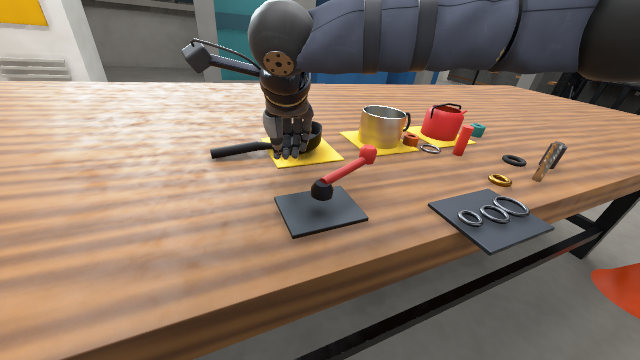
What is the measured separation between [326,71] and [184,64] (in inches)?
265.83

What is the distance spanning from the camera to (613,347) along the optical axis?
44.65 inches

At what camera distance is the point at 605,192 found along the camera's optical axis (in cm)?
63.4

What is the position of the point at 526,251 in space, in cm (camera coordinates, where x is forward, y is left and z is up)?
(161.6, -133.2, -46.1)

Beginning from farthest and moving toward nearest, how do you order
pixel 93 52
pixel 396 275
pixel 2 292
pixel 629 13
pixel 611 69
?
pixel 93 52, pixel 396 275, pixel 2 292, pixel 611 69, pixel 629 13

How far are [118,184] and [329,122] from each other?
569 mm

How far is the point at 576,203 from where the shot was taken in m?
0.582

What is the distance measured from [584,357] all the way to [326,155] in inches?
58.46

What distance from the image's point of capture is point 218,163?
20.53 inches

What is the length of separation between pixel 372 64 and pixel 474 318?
4.594 ft

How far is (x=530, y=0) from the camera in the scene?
19.7cm

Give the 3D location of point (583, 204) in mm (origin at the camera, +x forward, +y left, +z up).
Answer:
(610, -641, -60)

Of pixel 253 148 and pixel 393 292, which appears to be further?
pixel 393 292

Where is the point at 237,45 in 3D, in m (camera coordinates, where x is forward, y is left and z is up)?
(4.844, 1.595, 2.600)

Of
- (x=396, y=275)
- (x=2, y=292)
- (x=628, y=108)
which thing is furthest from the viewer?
(x=628, y=108)

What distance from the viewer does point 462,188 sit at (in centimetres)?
52.7

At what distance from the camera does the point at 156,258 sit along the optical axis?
12.21 inches

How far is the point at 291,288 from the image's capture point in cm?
29.7

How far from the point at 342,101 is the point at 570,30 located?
885mm

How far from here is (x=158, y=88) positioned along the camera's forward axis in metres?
0.964

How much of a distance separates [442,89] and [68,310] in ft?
5.785

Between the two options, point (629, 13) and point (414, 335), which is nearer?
point (629, 13)

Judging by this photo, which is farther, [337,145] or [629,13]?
[337,145]
